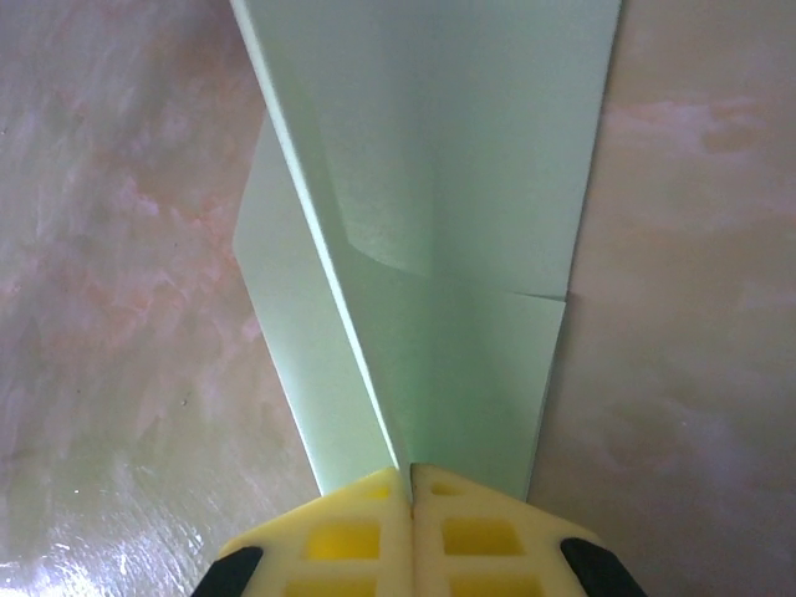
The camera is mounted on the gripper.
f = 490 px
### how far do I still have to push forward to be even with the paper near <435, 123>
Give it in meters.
0.049

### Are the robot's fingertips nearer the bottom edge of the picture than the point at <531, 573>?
no

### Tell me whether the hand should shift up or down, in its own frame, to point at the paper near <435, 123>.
up

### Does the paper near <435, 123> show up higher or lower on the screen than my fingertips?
higher

